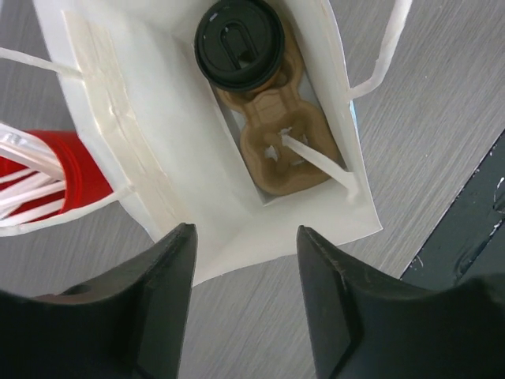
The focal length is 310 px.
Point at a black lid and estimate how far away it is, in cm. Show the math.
Position in the image: (239, 39)
Edges: (195, 45), (283, 45)
Size in the image = 283 - 195 = 88 px
Physical size ≈ 8.6 cm
Distance from the camera = focal length * physical size / size in the image = 310 * 8.6 / 88 = 30.3 cm
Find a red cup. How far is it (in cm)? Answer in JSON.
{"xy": [88, 187], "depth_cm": 34.7}
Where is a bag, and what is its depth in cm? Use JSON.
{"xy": [151, 121], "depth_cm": 23.9}
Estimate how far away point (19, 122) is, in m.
0.498
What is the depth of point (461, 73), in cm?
35.7
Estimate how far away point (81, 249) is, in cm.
51.8
